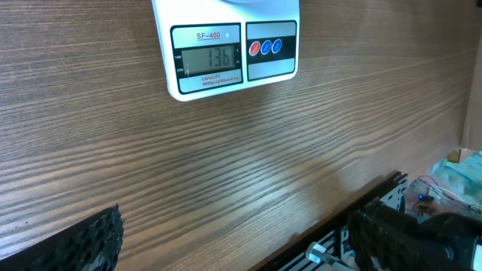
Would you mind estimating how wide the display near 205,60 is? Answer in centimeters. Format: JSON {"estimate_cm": 2.0}
